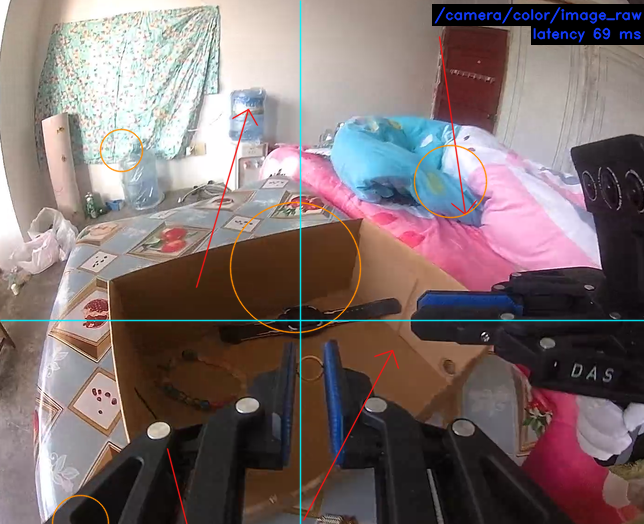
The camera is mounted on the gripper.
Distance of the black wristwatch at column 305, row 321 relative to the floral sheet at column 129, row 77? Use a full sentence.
A string stretched from the floral sheet at column 129, row 77 to the black wristwatch at column 305, row 321 would measure 1989 millimetres.
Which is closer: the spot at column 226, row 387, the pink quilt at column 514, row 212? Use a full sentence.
Of the pink quilt at column 514, row 212 and the spot at column 226, row 387, the one nearer the lens is the spot at column 226, row 387.
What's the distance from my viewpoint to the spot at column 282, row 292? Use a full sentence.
The camera sees the spot at column 282, row 292 at a depth of 336 millimetres.
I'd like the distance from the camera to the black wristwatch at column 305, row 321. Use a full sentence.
The depth of the black wristwatch at column 305, row 321 is 324 millimetres.
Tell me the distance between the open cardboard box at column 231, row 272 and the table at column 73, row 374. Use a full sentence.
Going straight from the open cardboard box at column 231, row 272 to the table at column 73, row 374 covers 230 millimetres.
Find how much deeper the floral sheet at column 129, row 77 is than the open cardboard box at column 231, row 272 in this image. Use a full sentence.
The depth of the floral sheet at column 129, row 77 minus the depth of the open cardboard box at column 231, row 272 comes out to 963 millimetres.
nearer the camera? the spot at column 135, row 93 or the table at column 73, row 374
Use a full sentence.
Of the spot at column 135, row 93 and the table at column 73, row 374, nearest the camera position is the table at column 73, row 374.
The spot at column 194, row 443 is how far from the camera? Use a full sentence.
The photo places the spot at column 194, row 443 at a depth of 63 millimetres.
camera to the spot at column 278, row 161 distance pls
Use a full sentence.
The distance from the camera to the spot at column 278, row 161 comes out to 871 millimetres.
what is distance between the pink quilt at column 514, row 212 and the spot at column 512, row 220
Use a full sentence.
Between the pink quilt at column 514, row 212 and the spot at column 512, row 220, the distance is 18 millimetres.
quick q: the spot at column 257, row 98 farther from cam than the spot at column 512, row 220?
Yep.
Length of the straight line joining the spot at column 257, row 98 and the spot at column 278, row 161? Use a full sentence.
The Euclidean distance from the spot at column 257, row 98 to the spot at column 278, row 161 measures 1143 millimetres.
